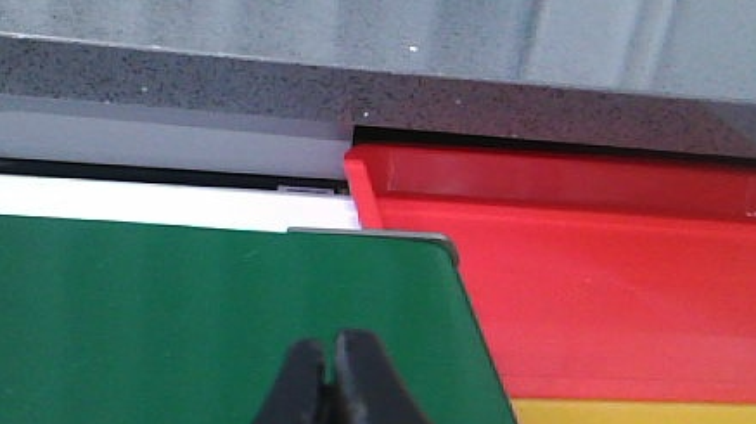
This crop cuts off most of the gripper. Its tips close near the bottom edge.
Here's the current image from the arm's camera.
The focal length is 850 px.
To reach the red tray at x=608, y=276, the hand has to go right.
